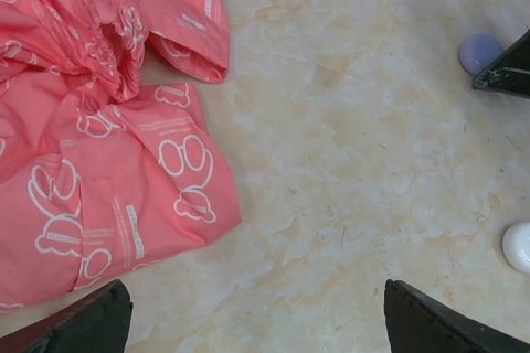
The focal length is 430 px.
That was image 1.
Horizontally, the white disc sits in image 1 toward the right.
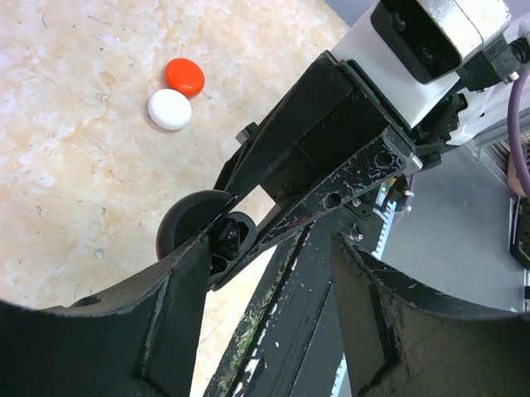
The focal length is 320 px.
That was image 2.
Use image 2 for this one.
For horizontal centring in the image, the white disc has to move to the right.
